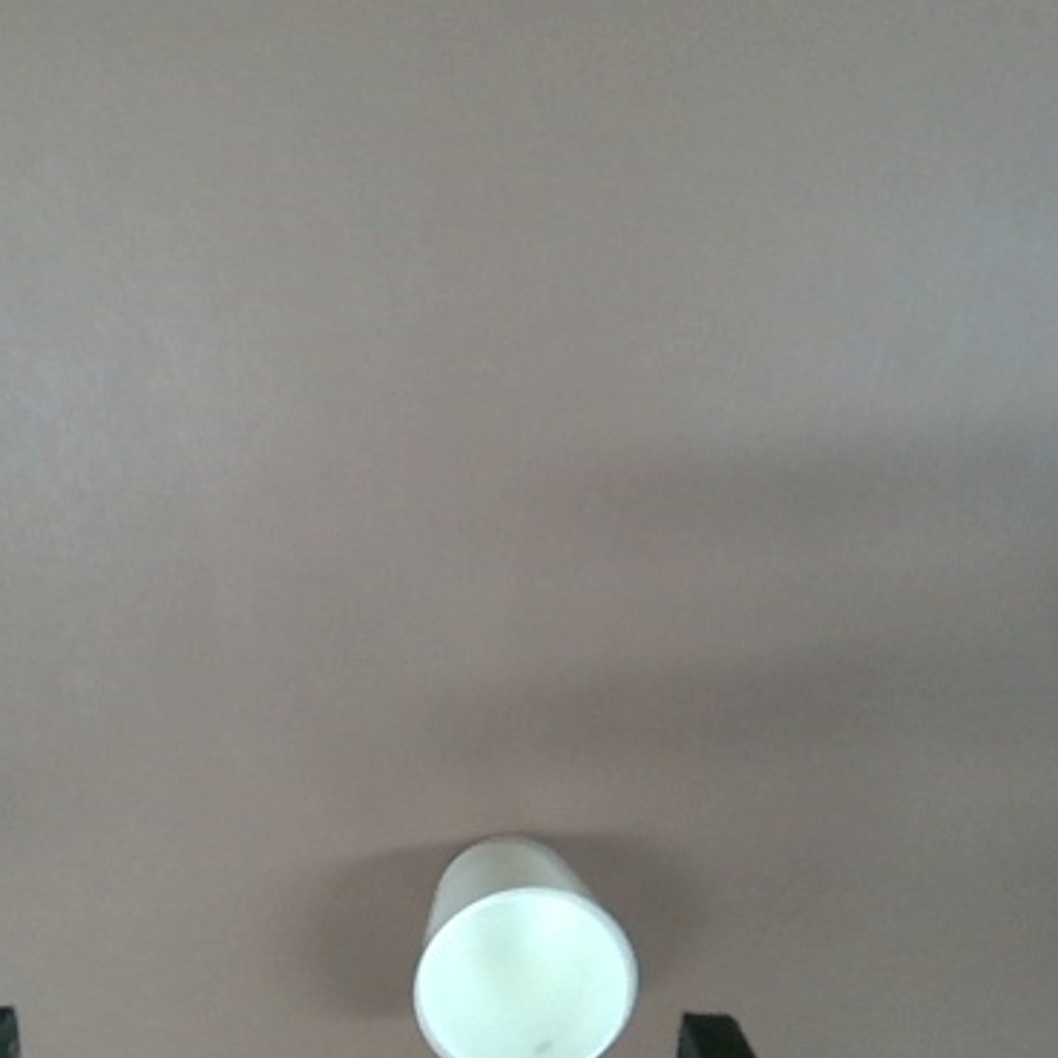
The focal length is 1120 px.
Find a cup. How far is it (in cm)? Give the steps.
Pixel: (527, 981)
Edge pixels: (435, 1050), (592, 894)
Size in the image = sqrt((592 - 435)**2 + (1050 - 894)**2) = 221 px
Physical size ~ 8.1 cm
Distance = focal length * physical size / size in the image = 1120 * 8.1 / 221 = 41.0 cm
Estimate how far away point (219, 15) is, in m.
0.417
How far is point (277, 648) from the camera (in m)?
0.463
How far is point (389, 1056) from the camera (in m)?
0.499
